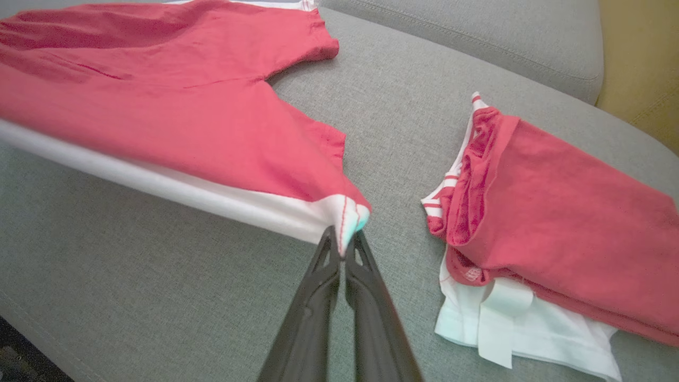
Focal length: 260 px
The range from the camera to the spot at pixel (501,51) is forty-three centimetres.
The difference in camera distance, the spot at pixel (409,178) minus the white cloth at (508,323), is five centimetres.
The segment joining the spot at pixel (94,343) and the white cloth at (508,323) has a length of twenty-seven centimetres.
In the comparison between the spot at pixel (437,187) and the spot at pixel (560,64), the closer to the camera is the spot at pixel (437,187).
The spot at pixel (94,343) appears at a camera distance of sixteen centimetres.
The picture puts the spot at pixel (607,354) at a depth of sixteen centimetres.
